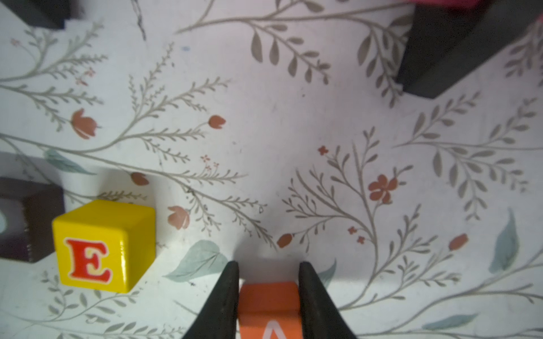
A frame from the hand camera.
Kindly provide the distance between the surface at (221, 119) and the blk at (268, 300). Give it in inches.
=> Close to 3.2 in.
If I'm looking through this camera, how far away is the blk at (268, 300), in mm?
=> Its depth is about 89 mm.
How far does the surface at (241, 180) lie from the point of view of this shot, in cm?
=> Roughly 8.7 cm.
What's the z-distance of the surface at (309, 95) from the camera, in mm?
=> About 79 mm from the camera.
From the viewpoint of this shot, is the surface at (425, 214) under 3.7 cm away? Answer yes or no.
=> no
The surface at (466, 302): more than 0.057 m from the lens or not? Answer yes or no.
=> yes
